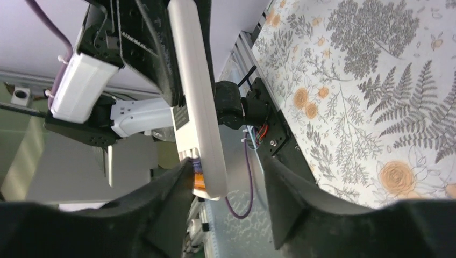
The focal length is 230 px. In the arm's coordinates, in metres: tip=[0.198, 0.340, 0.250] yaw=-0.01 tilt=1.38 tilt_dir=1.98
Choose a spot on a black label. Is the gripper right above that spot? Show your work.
Black label: at (179, 110)
Where the gripper would land: (431, 169)
Error right in the picture ≈ -0.016 m
Error up in the picture ≈ 0.035 m
Picture right, in the arm's axes = (cos(yaw), sin(yaw)) = (cos(-0.01), sin(-0.01)) = (1.000, -0.010)
Picture up, in the arm's axes = (-sin(yaw), cos(yaw)) = (0.010, 1.000)
Move = error right × picture right + error up × picture up = -0.016 × (1.000, -0.010) + 0.035 × (0.010, 1.000) = (-0.016, 0.035) m
Goal = tip + move = (0.198, 0.340) + (-0.016, 0.035) = (0.182, 0.375) m
Distance to move = √((-0.016)² + 0.035²) = 0.038 m
Lined up (within 0.02 m)? 0.038 ≥ 0.02, so no
